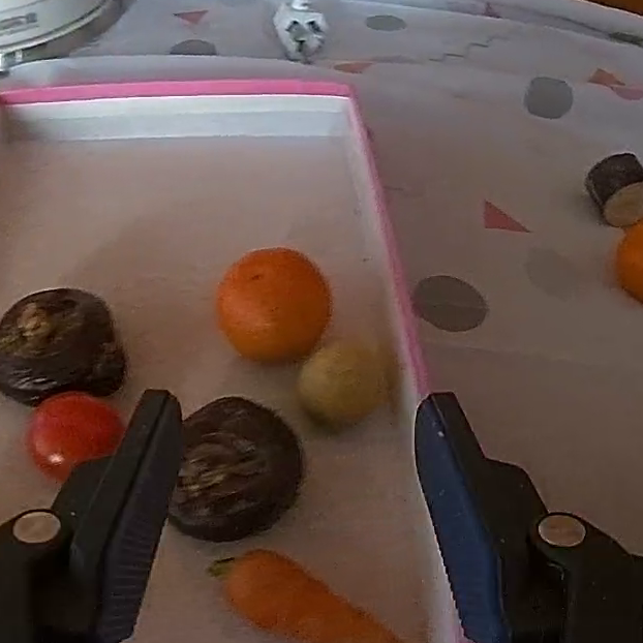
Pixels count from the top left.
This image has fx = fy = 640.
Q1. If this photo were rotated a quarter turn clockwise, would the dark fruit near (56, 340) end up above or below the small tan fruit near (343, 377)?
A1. above

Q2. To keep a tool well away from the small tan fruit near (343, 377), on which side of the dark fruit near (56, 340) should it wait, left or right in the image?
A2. left

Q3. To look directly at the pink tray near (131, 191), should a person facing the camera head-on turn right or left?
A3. right

